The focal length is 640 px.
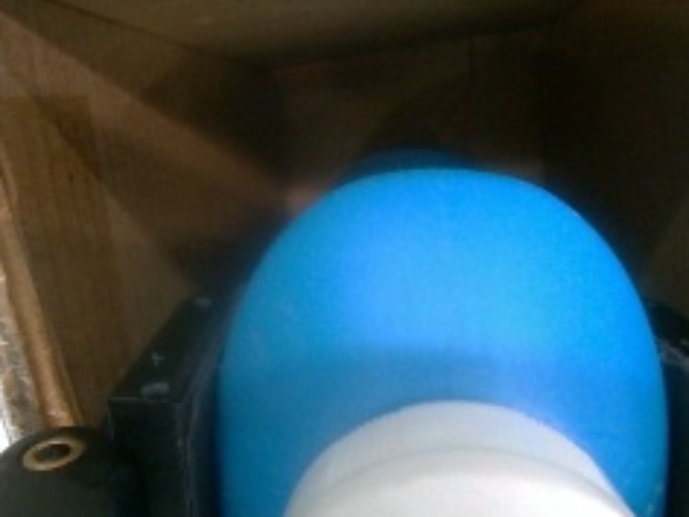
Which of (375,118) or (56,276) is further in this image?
(375,118)

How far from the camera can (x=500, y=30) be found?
19.7 cm

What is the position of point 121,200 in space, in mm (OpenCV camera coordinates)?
(-37, -9, 105)

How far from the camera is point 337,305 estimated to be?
0.243 ft

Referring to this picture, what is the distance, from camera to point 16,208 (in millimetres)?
79

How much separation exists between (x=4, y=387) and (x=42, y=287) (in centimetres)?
1.3

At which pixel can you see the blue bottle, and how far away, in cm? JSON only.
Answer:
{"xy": [439, 334], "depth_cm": 7.1}

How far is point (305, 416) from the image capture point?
0.07 metres

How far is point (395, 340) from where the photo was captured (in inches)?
2.79

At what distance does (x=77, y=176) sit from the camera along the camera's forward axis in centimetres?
9.3

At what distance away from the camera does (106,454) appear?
0.220 ft

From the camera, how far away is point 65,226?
0.09 m

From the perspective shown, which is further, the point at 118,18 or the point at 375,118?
the point at 375,118

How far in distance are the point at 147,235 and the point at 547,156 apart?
5.55 inches

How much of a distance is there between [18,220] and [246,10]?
0.174ft

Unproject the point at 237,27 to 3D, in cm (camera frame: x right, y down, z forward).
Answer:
(-2.1, -4.4, 12.5)

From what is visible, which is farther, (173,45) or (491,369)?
(173,45)
